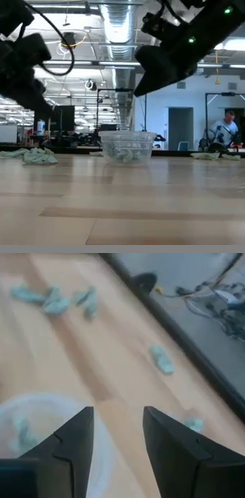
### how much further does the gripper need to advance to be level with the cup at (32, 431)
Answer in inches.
Roughly 3.7 inches ahead of the tips.

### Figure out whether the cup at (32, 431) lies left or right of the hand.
Left for the cup at (32, 431).

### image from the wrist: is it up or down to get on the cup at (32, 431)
Head down to aim at the cup at (32, 431).

